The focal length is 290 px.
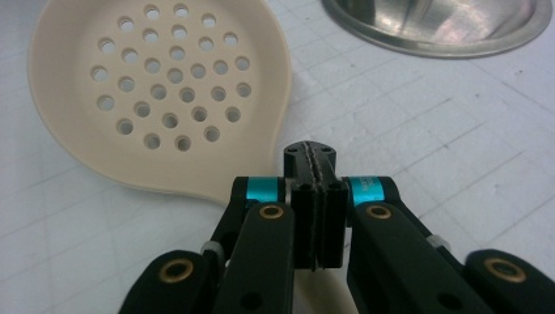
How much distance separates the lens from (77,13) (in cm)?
11.4

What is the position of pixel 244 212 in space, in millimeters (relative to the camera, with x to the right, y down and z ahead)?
(-9, 15, 76)

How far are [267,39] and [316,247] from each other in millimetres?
82

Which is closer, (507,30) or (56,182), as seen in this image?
(56,182)

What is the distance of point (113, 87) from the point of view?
106mm

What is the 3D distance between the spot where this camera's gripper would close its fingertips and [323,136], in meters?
0.029

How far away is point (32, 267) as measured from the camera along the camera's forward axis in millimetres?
108

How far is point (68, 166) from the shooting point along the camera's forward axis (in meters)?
0.134

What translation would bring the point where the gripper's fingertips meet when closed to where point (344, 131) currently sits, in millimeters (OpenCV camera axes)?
(23, -18, 22)

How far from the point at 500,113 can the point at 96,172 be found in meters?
0.178

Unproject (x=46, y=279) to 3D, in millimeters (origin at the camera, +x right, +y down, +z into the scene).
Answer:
(-86, 46, 106)

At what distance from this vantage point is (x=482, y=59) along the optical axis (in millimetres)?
157

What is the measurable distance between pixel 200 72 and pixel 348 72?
0.269 ft

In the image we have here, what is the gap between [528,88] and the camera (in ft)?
0.466

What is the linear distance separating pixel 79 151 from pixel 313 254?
9.5cm

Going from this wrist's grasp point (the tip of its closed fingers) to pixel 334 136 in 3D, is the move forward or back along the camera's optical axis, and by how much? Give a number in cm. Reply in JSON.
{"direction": "forward", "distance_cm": 2.1}

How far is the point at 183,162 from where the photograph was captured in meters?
0.105

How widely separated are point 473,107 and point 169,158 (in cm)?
14.1

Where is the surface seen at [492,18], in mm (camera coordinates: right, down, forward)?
(129, -82, 169)

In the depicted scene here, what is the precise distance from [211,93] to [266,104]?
23 mm

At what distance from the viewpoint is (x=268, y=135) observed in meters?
0.108

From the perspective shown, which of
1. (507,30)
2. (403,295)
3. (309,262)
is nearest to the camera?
(403,295)

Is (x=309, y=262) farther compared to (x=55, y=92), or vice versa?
(x=55, y=92)

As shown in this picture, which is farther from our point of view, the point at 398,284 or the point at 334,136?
the point at 334,136

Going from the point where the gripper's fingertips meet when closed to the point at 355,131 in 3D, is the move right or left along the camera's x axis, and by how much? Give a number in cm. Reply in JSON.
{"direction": "right", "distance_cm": 2.8}

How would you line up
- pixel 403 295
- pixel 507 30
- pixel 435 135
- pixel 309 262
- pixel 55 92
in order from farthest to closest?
pixel 507 30 > pixel 435 135 > pixel 55 92 > pixel 309 262 > pixel 403 295

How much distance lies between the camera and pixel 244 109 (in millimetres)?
118
